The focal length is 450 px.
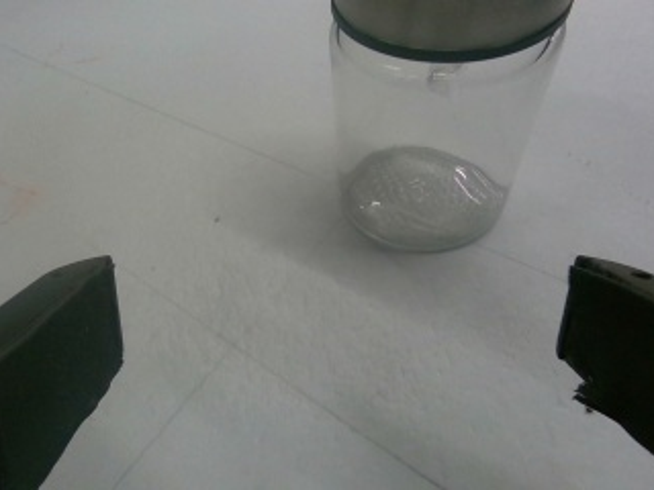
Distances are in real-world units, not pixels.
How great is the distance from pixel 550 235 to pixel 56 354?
7.43 inches

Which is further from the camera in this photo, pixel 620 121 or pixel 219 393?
pixel 620 121

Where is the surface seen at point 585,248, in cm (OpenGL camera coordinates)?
(10.6, -0.1, -19.0)

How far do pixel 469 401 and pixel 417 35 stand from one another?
0.385ft

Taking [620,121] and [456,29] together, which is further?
[620,121]

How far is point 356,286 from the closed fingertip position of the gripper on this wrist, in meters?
0.073

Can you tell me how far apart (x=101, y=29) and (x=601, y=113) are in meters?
0.359

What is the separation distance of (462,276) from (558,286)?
0.036 metres

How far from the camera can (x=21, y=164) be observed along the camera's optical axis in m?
0.247

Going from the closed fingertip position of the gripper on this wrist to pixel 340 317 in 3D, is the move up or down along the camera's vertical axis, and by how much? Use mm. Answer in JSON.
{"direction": "down", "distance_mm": 22}

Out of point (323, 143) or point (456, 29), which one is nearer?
point (456, 29)

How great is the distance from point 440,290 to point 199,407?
0.102 metres

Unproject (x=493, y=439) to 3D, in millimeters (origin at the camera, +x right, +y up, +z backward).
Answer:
(53, -63, -146)

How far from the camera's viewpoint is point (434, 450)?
0.475 feet

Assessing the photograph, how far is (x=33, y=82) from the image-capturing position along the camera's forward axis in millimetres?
302

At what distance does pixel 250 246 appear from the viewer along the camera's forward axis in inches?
7.88

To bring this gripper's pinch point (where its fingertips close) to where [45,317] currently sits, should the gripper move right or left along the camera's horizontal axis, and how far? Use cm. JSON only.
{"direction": "left", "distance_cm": 4.4}

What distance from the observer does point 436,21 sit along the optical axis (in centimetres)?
12.0

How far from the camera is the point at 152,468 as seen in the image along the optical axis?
5.69 inches

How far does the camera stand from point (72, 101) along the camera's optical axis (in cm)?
28.4

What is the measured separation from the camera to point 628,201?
20.4cm

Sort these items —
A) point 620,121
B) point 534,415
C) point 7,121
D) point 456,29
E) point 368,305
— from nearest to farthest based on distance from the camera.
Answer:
point 456,29, point 534,415, point 368,305, point 620,121, point 7,121

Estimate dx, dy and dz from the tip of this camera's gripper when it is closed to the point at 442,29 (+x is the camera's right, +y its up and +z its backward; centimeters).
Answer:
(3.0, 6.5, -0.9)

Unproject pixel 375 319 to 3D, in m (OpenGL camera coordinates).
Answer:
(0.018, -0.029, -0.175)

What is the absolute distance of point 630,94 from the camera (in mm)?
249

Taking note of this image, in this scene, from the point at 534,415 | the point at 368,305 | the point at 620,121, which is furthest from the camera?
the point at 620,121
